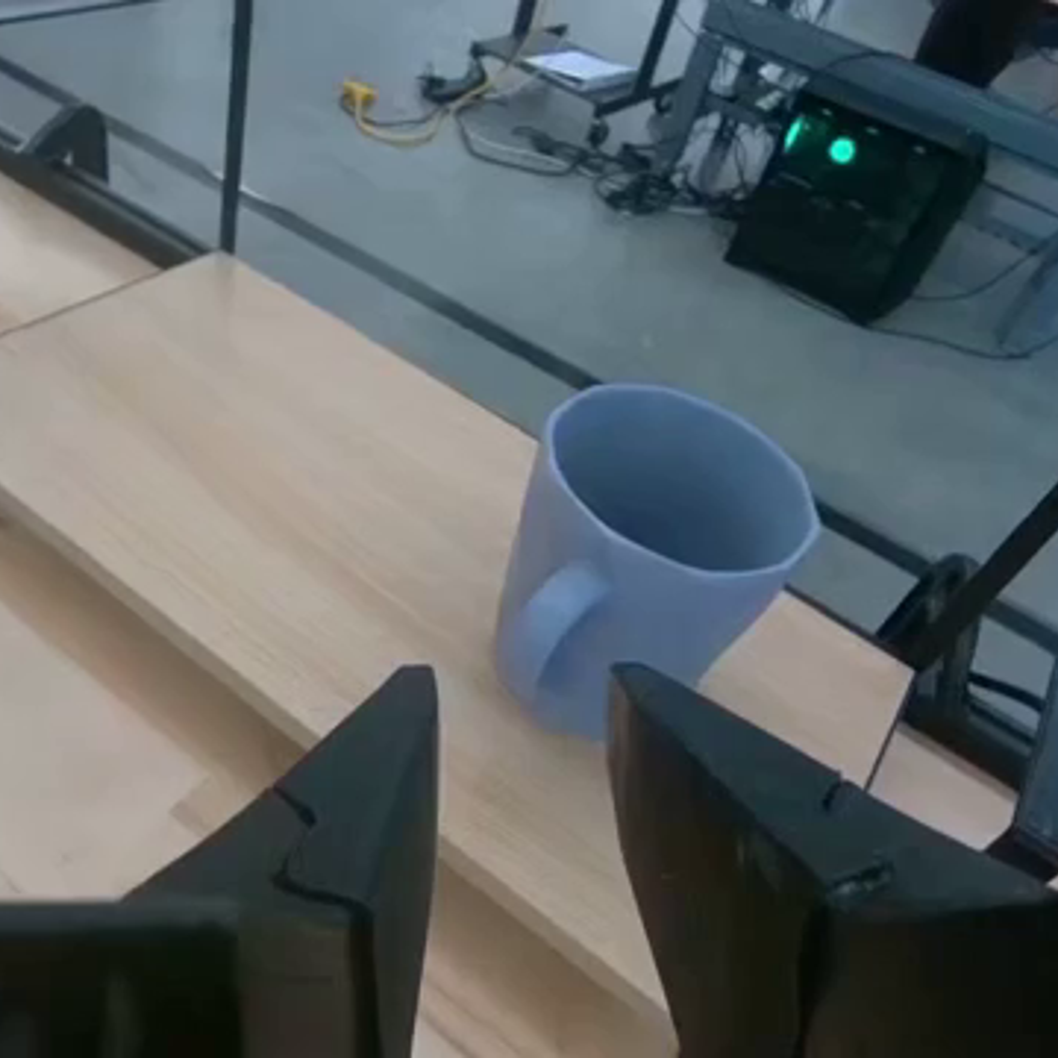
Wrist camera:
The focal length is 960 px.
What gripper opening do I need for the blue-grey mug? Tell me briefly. About 80 mm, judging by the image.
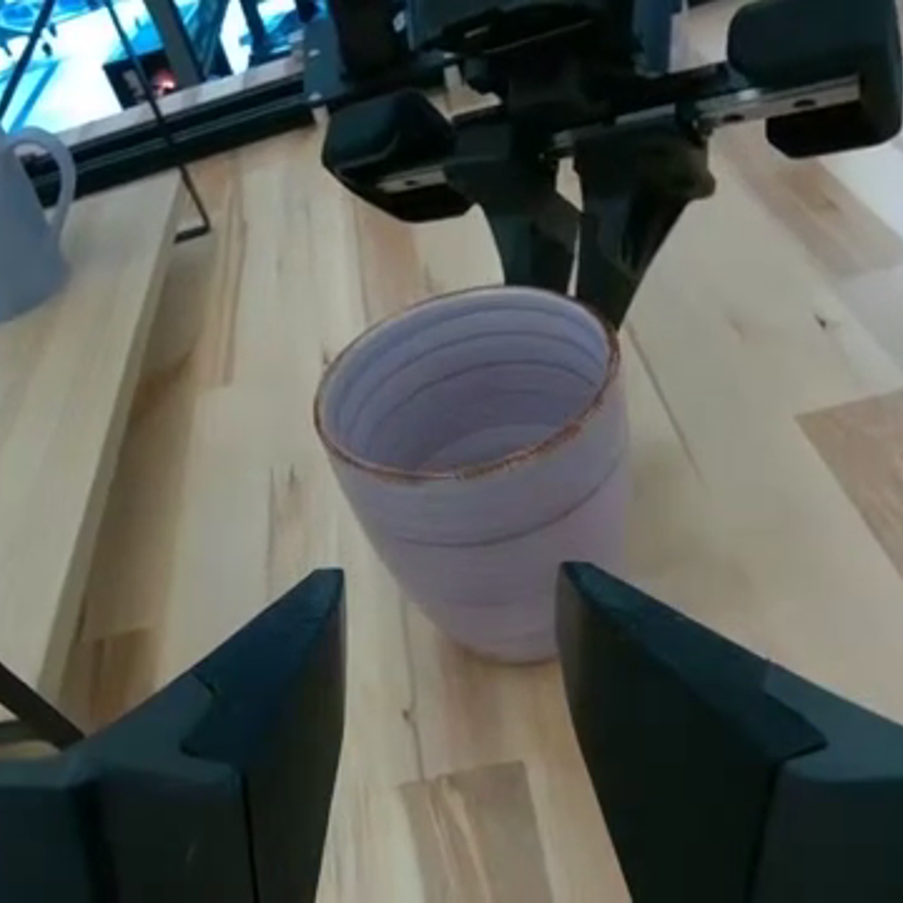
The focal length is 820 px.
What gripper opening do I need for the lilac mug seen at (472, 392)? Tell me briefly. About 78 mm, judging by the image.
